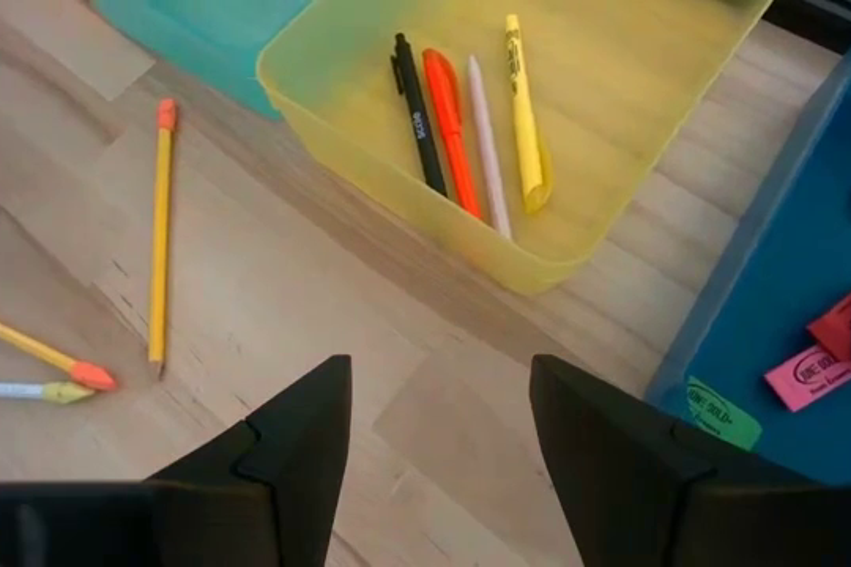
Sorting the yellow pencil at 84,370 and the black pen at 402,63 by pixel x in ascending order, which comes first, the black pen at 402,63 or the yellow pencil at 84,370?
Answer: the yellow pencil
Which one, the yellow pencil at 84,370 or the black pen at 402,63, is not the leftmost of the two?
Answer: the black pen
